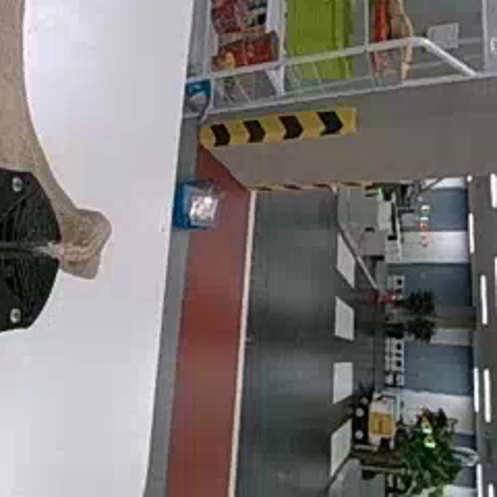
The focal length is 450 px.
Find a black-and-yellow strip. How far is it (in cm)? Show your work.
Location: (290, 127)
Opposite edges: (201, 138), (355, 119)
Span in the image = sqrt((355 - 201)^2 + (138 - 119)^2) = 155 px
Real span: about 79.4 cm
Distance = focal length * real span / span in the image = 450 * 79.4 / 155 = 230.5 cm
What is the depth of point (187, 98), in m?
1.80
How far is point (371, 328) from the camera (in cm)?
993.3
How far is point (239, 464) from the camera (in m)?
2.94
